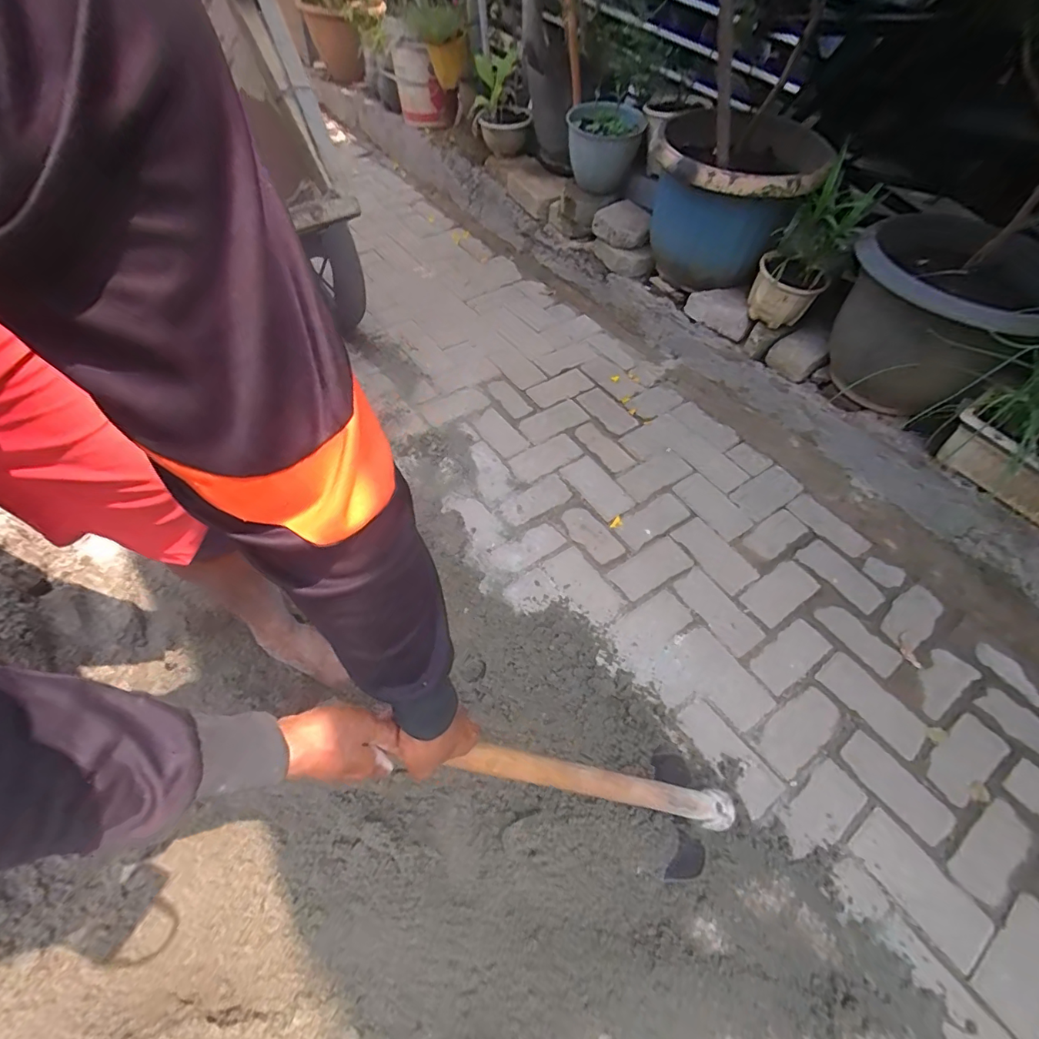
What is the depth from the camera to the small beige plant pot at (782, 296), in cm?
133.3
